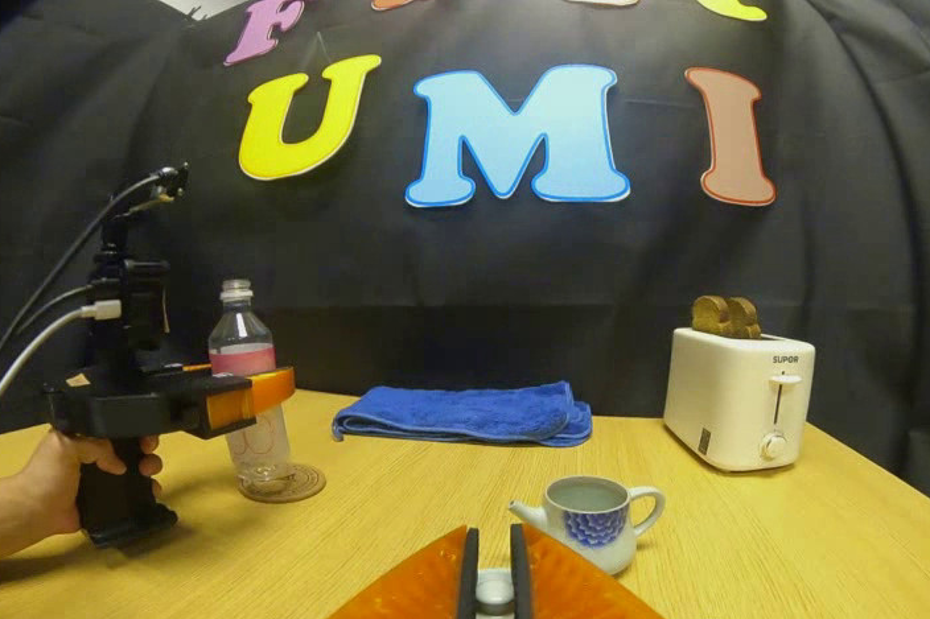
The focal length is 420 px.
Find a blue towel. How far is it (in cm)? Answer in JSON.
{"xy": [525, 415], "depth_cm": 55.5}
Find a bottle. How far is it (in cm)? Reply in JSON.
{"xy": [243, 346], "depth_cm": 30.1}
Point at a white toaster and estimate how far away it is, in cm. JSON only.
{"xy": [736, 395], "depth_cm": 39.0}
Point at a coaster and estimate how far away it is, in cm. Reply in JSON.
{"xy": [303, 485], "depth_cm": 36.4}
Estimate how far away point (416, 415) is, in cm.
55.6
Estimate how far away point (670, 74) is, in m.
0.54
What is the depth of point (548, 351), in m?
0.64
